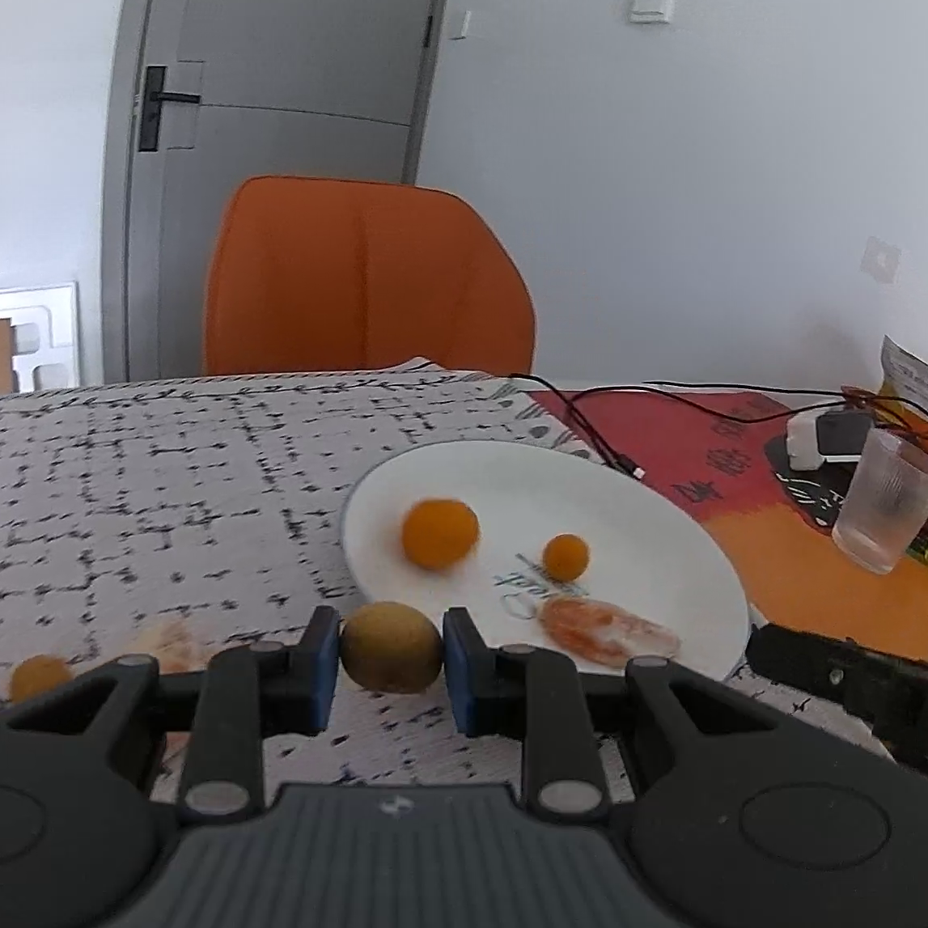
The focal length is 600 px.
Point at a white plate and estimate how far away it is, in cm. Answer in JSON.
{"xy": [684, 554], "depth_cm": 30.5}
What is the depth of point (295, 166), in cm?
147.5
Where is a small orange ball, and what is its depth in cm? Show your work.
Position in the image: (565, 558)
Edge pixels: (540, 559), (590, 559)
Apparent size = 590 - 540 = 50 px
True size: about 2.6 cm
Distance from the camera = focal length * true size / apparent size = 600 * 2.6 / 50 = 31.2 cm
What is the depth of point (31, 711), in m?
0.07
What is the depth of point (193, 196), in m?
1.40
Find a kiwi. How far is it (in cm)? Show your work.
Position in the image: (391, 647)
Edge pixels: (391, 602), (391, 692)
Apparent size = 692 - 602 = 90 px
True size: about 2.1 cm
Distance from the camera = focal length * true size / apparent size = 600 * 2.1 / 90 = 14.0 cm
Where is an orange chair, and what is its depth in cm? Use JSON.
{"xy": [369, 279], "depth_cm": 78.1}
